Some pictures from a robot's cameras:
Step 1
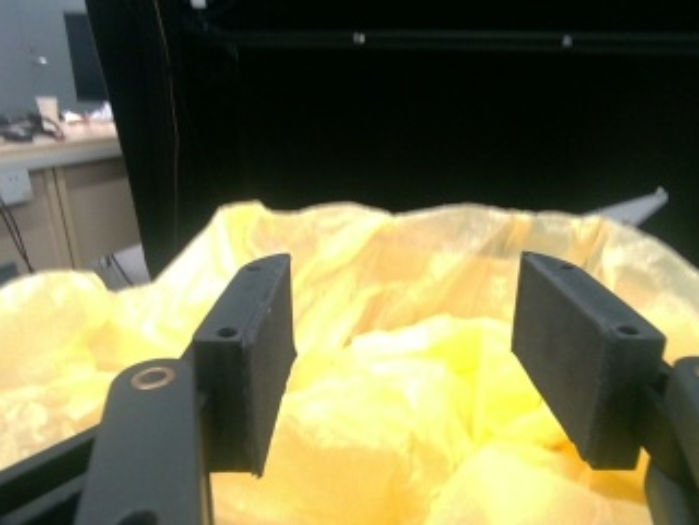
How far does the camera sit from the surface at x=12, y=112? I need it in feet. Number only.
5.6
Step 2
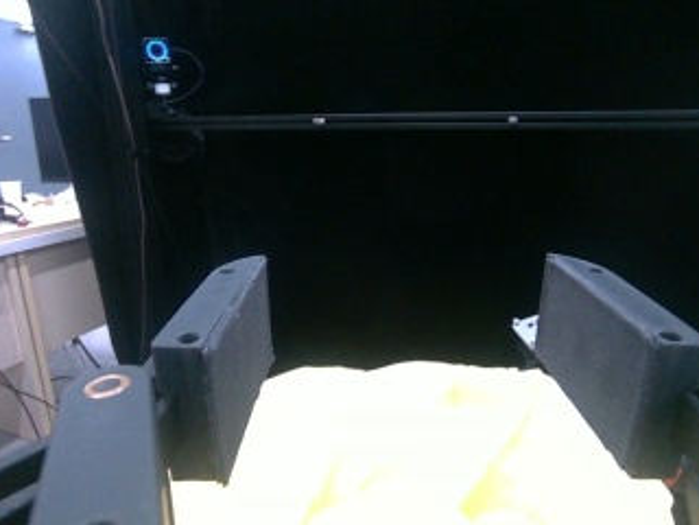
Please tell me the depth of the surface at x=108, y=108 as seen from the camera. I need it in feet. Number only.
4.3
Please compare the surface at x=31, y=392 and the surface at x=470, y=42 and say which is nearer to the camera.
surface at x=470, y=42
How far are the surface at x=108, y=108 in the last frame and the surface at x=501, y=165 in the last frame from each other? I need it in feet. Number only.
3.5
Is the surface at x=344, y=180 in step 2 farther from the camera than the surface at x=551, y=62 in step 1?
yes
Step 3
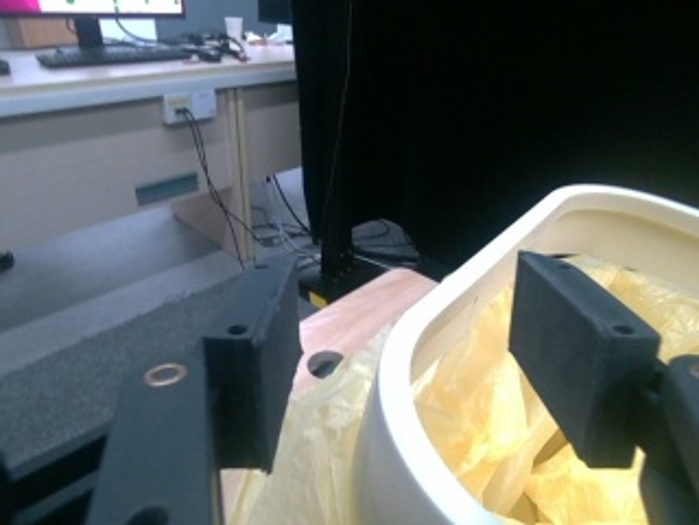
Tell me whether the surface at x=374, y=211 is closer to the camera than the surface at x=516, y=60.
no
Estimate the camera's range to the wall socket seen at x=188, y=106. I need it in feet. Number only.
4.7
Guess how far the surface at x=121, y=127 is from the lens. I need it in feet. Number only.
4.4
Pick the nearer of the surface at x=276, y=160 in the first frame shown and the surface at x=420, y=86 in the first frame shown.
surface at x=420, y=86 in the first frame shown
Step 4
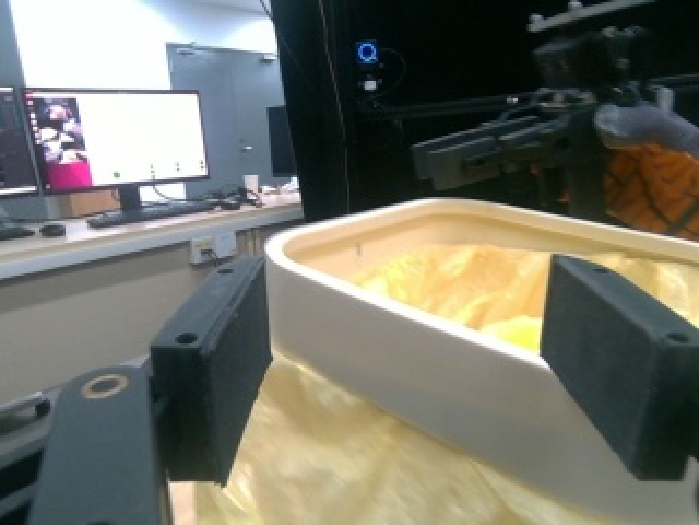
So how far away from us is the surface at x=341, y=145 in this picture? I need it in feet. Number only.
5.1
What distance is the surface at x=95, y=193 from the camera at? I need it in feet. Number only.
6.2
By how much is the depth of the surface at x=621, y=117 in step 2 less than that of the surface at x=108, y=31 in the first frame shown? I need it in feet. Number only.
0.8
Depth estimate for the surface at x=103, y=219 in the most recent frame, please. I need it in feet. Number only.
5.3
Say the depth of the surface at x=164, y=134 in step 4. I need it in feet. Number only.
5.9
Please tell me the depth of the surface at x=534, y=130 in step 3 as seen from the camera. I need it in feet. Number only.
4.1
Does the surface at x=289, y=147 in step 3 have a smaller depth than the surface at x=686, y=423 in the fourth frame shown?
no
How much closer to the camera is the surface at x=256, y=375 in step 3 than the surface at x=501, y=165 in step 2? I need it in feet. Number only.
3.5
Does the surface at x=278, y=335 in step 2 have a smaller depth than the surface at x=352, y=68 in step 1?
no
